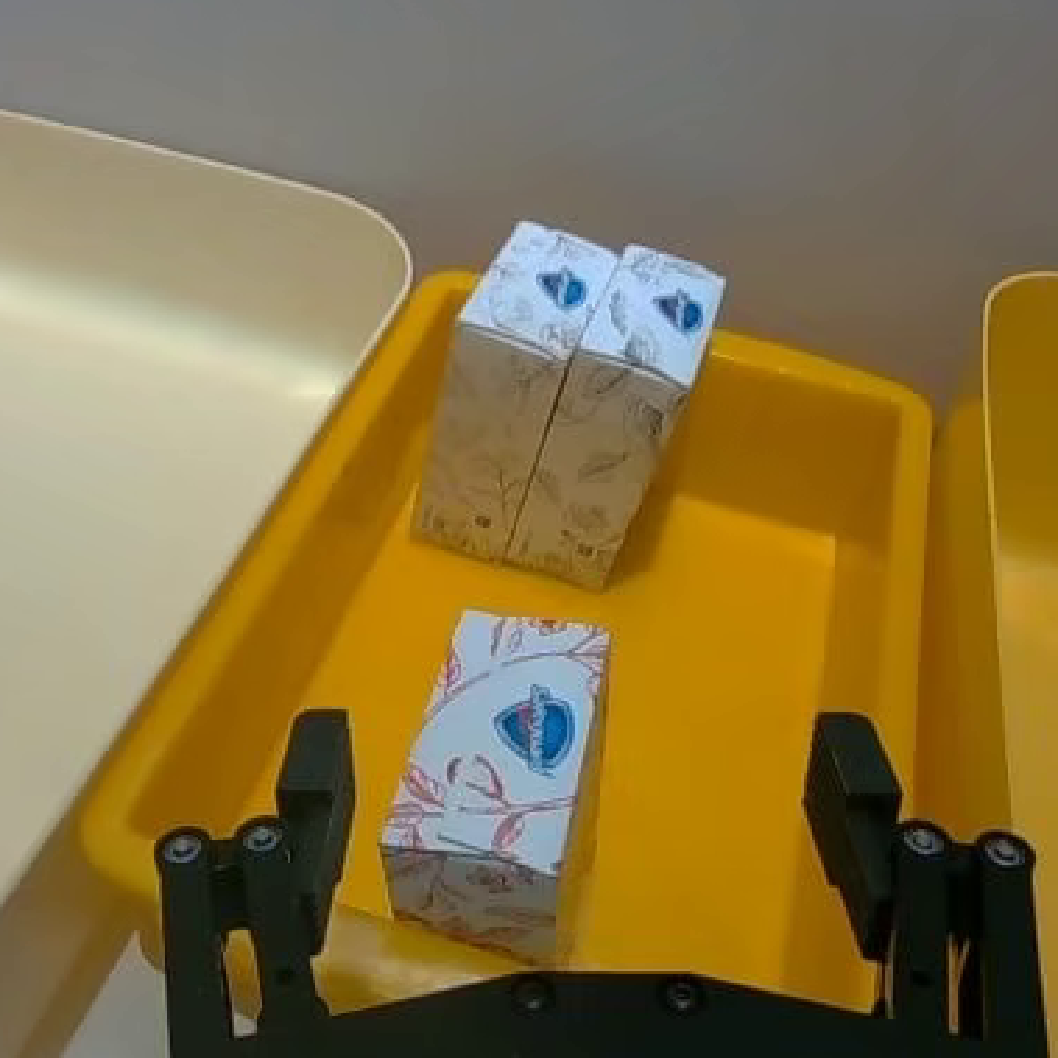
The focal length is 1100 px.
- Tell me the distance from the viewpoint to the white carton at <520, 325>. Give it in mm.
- 319 millimetres
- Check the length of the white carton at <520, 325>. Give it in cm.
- 11.2 centimetres
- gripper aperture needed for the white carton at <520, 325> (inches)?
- 1.3 inches
